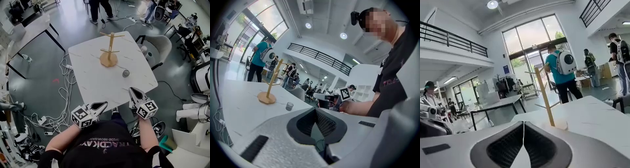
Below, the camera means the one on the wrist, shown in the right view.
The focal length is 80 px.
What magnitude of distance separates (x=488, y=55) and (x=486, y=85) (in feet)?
5.87

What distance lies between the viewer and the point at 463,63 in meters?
2.81

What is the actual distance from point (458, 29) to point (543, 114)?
4601mm

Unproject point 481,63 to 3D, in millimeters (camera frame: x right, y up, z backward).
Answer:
(-2168, 1058, -3831)

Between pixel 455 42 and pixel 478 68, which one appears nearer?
pixel 455 42

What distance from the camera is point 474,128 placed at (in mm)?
1574

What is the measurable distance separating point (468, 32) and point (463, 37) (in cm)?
55.8

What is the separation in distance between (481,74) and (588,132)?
5.50 metres

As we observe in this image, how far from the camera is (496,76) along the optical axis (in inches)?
179.37

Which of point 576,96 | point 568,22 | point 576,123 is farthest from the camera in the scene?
point 568,22

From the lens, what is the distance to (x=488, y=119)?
2205 mm

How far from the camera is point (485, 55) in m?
4.45

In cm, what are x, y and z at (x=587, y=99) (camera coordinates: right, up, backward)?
(49.3, -12.5, -55.7)

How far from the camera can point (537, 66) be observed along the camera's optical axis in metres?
4.50

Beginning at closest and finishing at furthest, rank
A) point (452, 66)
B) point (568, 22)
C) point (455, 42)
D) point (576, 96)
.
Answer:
1. point (576, 96)
2. point (455, 42)
3. point (452, 66)
4. point (568, 22)

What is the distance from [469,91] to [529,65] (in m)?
4.15

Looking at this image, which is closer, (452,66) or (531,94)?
(452,66)

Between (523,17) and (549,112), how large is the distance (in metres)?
5.44

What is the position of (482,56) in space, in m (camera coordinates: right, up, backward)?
(-2.191, 1.422, -3.877)

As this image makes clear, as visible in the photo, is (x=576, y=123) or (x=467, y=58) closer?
(x=576, y=123)

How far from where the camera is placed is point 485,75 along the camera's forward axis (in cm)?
476.1

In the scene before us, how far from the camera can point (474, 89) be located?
190.73 inches

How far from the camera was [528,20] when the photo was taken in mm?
4050
